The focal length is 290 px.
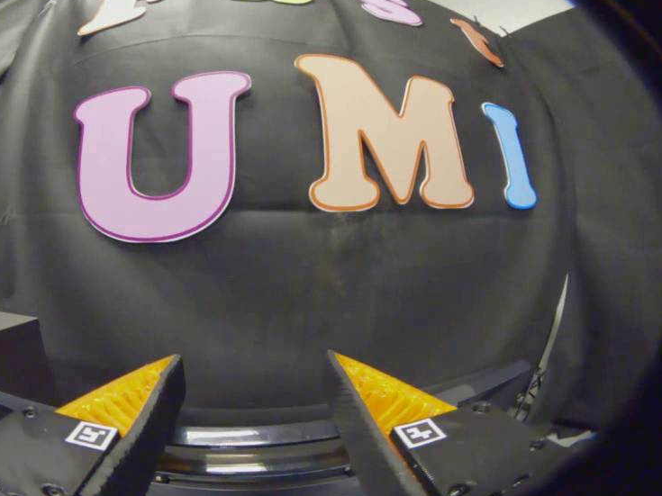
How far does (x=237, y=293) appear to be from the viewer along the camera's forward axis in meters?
0.38

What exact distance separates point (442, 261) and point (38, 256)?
0.66 metres

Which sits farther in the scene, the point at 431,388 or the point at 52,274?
the point at 431,388

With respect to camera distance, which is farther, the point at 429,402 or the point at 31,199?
the point at 31,199

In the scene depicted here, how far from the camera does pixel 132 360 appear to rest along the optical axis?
32.9 centimetres

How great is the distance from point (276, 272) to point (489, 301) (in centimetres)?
43.2

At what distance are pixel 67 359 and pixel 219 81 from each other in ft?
1.88

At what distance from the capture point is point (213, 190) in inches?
14.51

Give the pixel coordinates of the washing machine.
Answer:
[255,459]

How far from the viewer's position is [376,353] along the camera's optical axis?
1.466 feet

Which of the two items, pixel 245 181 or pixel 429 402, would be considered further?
pixel 245 181

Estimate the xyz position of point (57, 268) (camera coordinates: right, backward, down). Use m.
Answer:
(-0.392, -0.291, 0.038)

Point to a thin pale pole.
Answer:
(560, 307)

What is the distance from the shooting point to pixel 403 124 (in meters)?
0.47

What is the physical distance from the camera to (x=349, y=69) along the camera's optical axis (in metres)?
0.44

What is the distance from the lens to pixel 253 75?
39.3 centimetres

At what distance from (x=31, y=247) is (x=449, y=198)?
2.313 ft

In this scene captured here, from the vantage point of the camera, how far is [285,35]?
416 millimetres

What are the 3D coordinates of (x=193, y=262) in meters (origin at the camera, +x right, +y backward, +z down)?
(-0.182, -0.361, 0.023)
